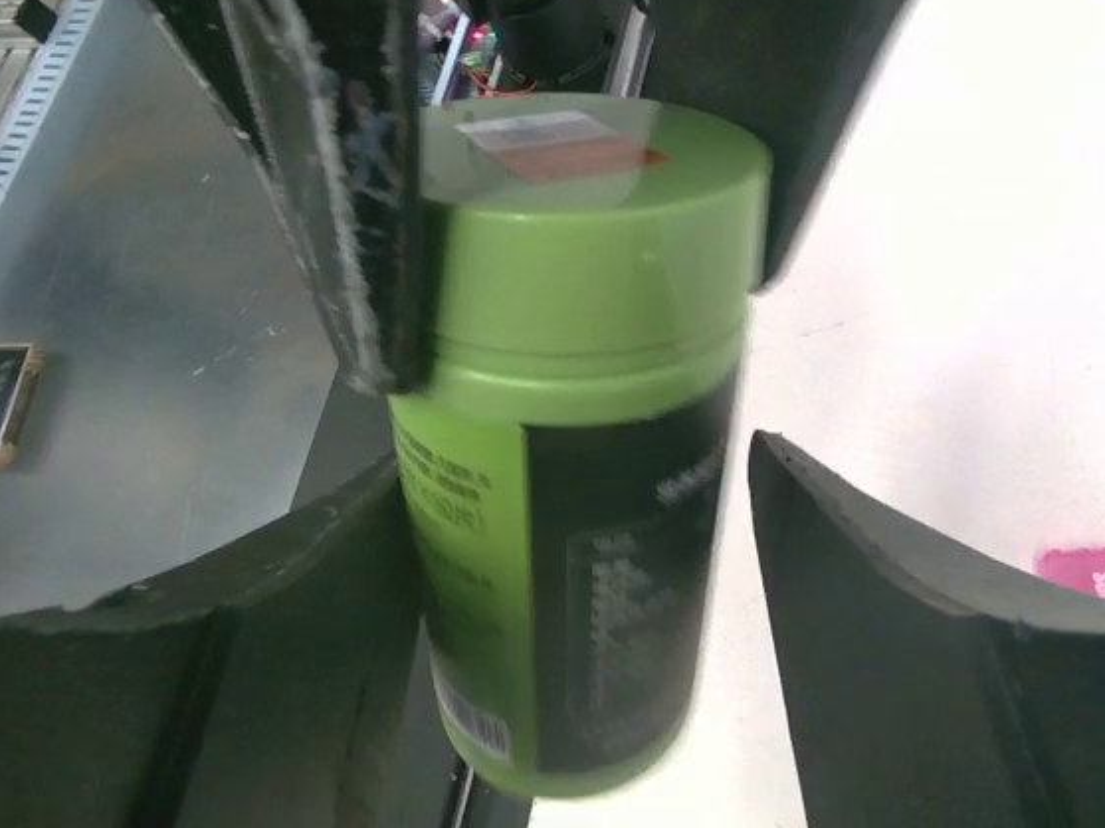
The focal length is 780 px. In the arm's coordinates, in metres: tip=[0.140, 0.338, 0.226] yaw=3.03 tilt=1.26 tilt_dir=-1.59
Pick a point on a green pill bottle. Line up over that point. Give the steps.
Green pill bottle: at (597, 222)
Going straight down, the gripper lands at: (595, 454)
Gap right in the image ≈ 0.022 m
Gap up in the image ≈ 0.002 m
Image right, in the arm's axes = (cos(yaw), sin(yaw)) = (cos(3.03), sin(3.03)) = (-0.994, 0.111)
Image up, in the arm's axes = (-sin(yaw), cos(yaw)) = (-0.111, -0.994)
Move = gap right × image right + gap up × image up = 0.022 × (-0.994, 0.111) + 0.002 × (-0.111, -0.994) = (-0.022, 0.000) m
Target = tip + move = (0.140, 0.338) + (-0.022, 0.000) = (0.118, 0.338) m
Distance to move = √((-0.022)² + 0.000²) = 0.022 m
Lined up before the move (within 0.02 m)? 0.022 ≥ 0.02, so no
